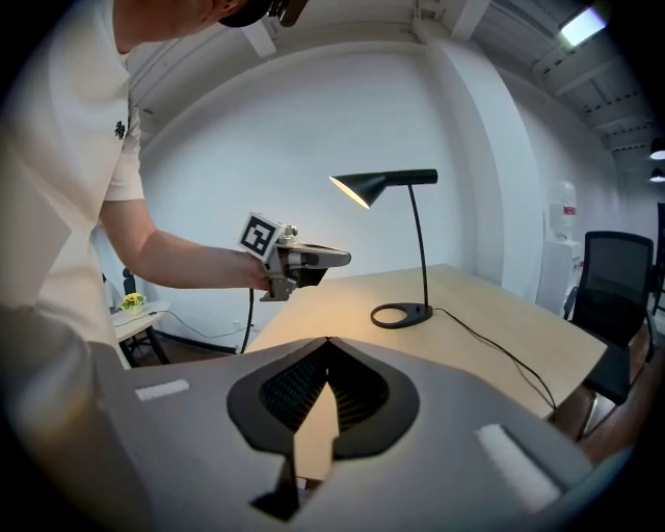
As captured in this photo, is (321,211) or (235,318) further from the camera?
(235,318)

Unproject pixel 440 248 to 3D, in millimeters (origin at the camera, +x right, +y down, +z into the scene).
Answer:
(730, -97, 948)

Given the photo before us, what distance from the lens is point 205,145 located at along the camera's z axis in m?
0.980

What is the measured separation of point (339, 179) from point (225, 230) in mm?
1132

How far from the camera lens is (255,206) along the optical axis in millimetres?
1046

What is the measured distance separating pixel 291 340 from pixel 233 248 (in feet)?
3.361

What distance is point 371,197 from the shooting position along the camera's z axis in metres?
0.423

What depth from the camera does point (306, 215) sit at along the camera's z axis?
3.340 ft

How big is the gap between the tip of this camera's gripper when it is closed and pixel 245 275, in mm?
205

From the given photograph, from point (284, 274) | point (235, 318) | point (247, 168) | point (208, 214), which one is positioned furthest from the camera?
point (235, 318)

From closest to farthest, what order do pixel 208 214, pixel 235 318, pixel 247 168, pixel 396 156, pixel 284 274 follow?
pixel 284 274 < pixel 396 156 < pixel 247 168 < pixel 208 214 < pixel 235 318

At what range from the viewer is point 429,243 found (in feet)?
3.120

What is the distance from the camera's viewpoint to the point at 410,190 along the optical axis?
416 millimetres

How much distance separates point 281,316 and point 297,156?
1001 millimetres

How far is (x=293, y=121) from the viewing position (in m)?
0.879

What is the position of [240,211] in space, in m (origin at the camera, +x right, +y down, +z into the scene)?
(-0.705, -0.395, 1.069)

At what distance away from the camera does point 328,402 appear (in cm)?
24.2

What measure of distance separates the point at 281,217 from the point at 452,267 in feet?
3.873

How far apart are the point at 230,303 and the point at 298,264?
1.394 metres

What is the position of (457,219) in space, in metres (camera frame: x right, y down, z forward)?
(0.856, -0.297, 0.891)

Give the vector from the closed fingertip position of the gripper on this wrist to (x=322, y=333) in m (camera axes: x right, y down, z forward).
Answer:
(-0.026, 0.174, 0.378)

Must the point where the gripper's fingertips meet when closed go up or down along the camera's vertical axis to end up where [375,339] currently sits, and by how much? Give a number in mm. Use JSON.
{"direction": "down", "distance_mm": 165}

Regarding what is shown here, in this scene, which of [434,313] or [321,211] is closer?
[434,313]

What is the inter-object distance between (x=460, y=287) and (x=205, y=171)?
196.8 cm

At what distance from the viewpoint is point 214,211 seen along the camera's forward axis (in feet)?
3.601

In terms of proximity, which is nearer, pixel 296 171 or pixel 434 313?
pixel 434 313

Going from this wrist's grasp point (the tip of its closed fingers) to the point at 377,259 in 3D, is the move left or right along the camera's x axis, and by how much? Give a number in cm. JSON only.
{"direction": "right", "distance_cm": 30.5}
